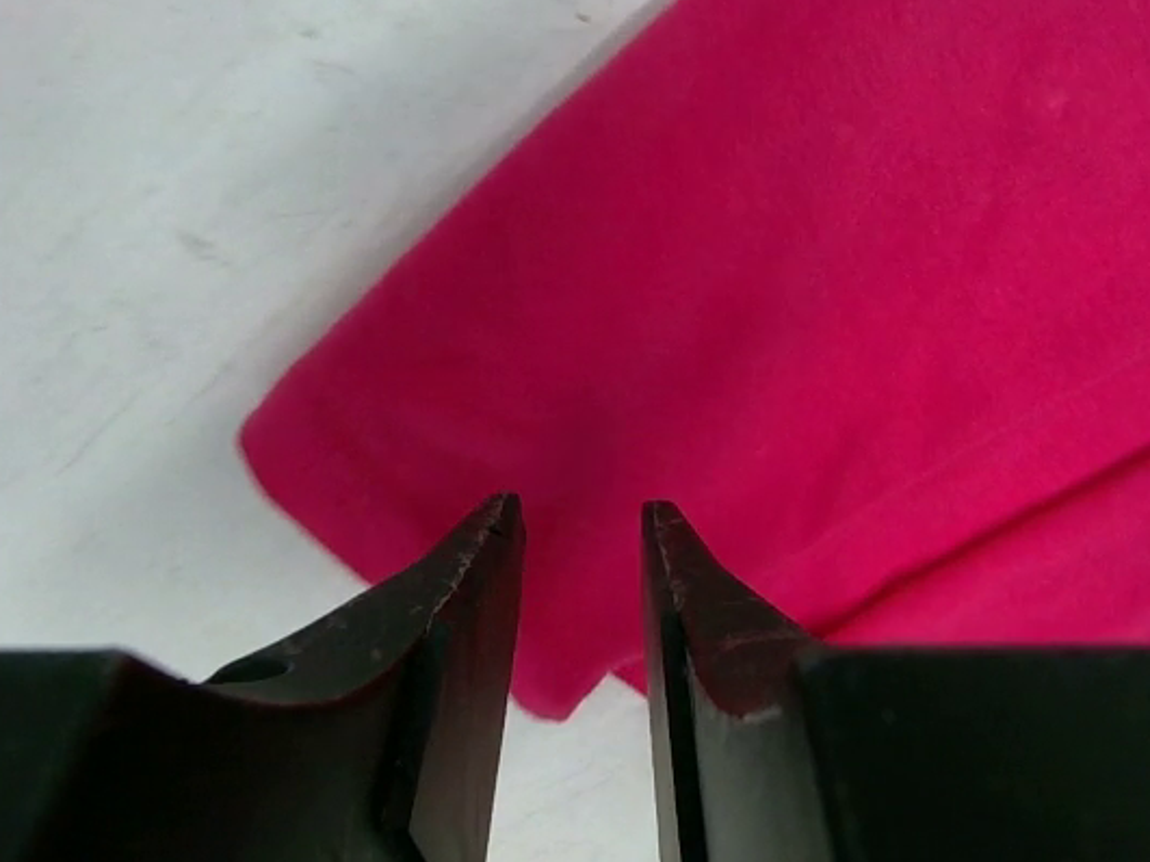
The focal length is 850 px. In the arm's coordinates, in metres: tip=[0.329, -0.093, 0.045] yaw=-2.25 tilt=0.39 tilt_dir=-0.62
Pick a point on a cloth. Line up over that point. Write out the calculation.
Cloth: pixel (908, 265)
Going straight down, the gripper lands at: (588, 437)
Offset right in the image ≈ 0.059 m
Offset up in the image ≈ 0.037 m
Image right, in the arm's axes = (cos(yaw), sin(yaw)) = (cos(-2.25), sin(-2.25)) = (-0.628, -0.778)
Image up, in the arm's axes = (-sin(yaw), cos(yaw)) = (0.778, -0.628)
Move = offset right × image right + offset up × image up = 0.059 × (-0.628, -0.778) + 0.037 × (0.778, -0.628) = (-0.008, -0.069) m
Target = tip + move = (0.329, -0.093) + (-0.008, -0.069) = (0.321, -0.162) m
Distance to move = √((-0.008)² + (-0.069)²) = 0.069 m
Lined up before the move (within 0.02 m)? 0.069 ≥ 0.02, so no
